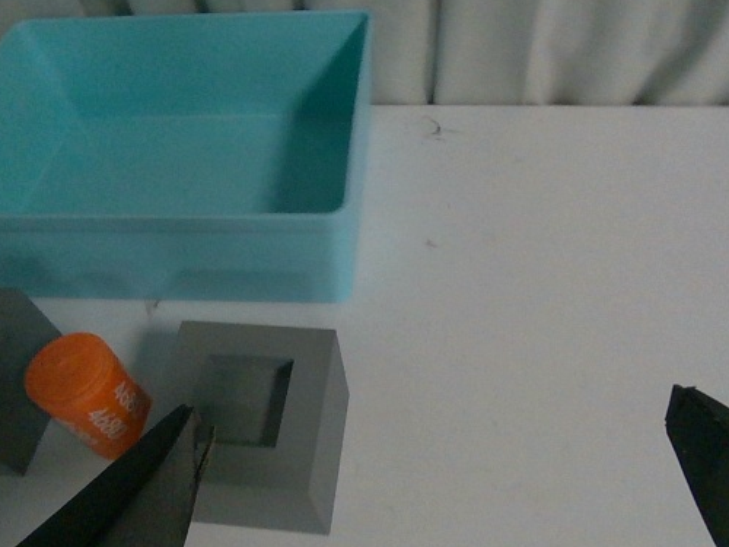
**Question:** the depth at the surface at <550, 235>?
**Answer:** It's 43.8 centimeters away.

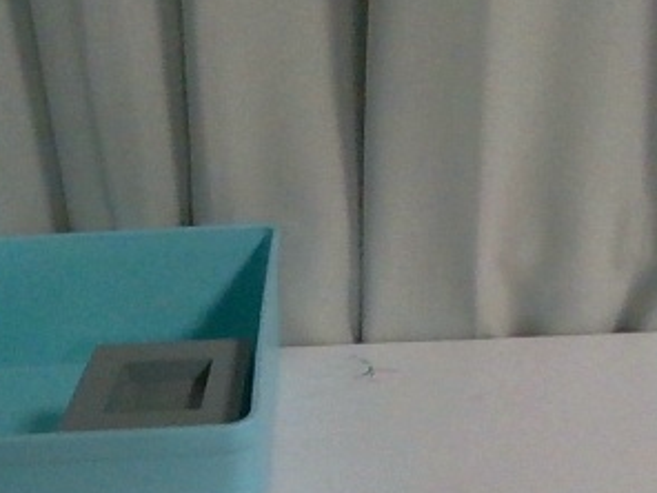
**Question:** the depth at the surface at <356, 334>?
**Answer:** It's 65.5 centimeters away.

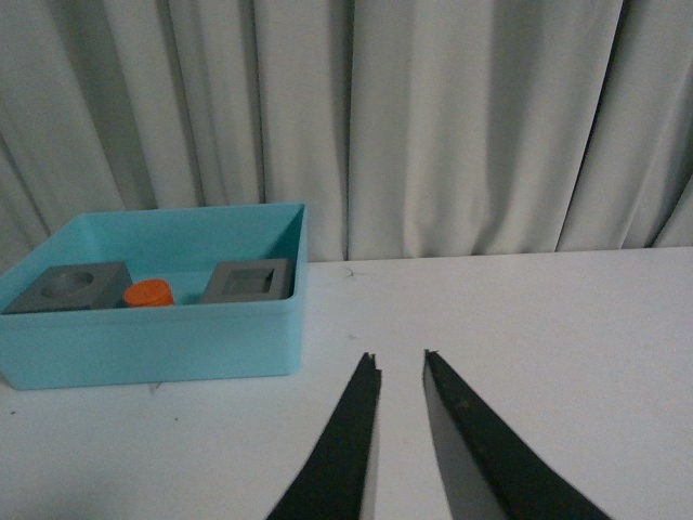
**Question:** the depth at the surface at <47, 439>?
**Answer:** It's 39.6 centimeters away.

